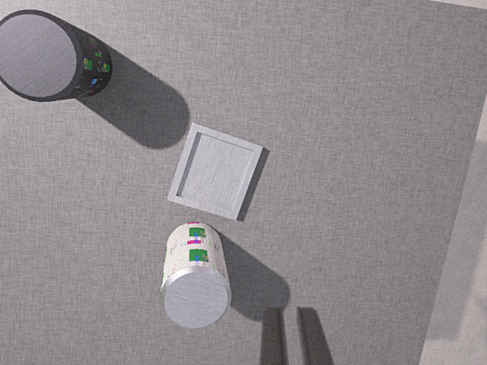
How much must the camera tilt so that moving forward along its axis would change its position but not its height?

73 deg

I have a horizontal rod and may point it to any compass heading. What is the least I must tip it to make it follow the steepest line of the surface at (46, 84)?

0 deg

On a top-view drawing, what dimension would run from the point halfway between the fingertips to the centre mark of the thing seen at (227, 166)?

4cm

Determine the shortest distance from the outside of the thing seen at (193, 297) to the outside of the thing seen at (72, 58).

17cm

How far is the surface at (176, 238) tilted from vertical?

0 deg

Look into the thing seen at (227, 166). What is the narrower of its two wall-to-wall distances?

7cm

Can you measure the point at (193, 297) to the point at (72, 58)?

22cm

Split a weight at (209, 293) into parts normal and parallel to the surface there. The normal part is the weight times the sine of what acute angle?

90 deg

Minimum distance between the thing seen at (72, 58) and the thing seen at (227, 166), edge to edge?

10cm

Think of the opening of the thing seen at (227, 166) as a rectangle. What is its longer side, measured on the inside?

8cm

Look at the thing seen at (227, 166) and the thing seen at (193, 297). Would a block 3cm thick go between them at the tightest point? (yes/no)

No

